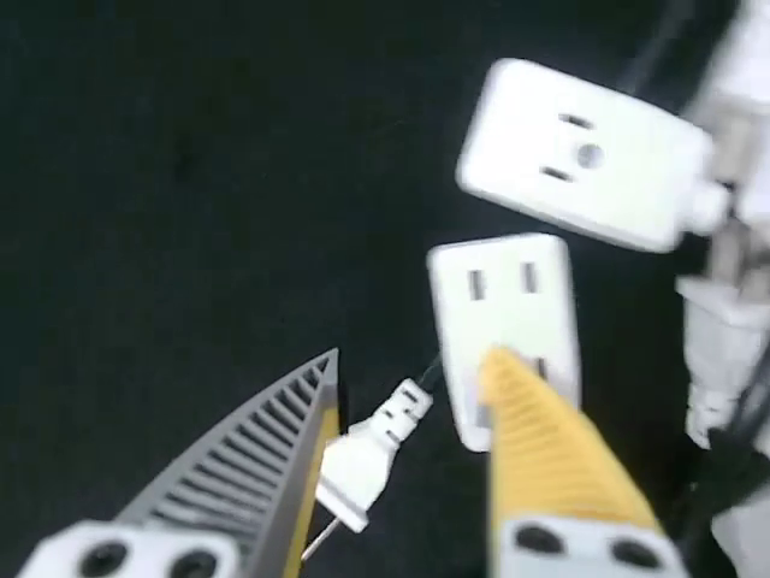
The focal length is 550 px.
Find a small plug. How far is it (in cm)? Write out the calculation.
Pixel: (351, 473)
Edge pixels: (332, 513), (402, 382)
Apparent size = √((402 − 332)² + (513 − 382)²) = 149 px
Real size ≈ 3.9 cm
Distance from the camera = focal length × real size ÷ apparent size = 550 × 3.9 ÷ 149 = 14.4 cm
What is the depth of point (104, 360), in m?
0.161
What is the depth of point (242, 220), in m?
0.154
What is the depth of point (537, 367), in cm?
12.2
